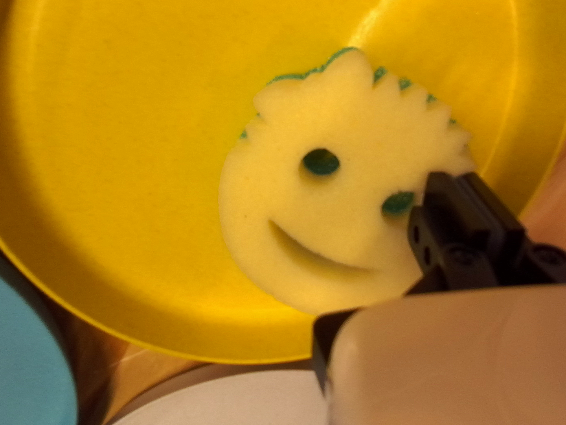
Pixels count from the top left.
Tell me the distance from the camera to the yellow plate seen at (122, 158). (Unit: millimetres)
About 182 mm.
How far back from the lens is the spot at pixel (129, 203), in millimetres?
About 193 mm.
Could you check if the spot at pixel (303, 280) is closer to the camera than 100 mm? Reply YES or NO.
NO.
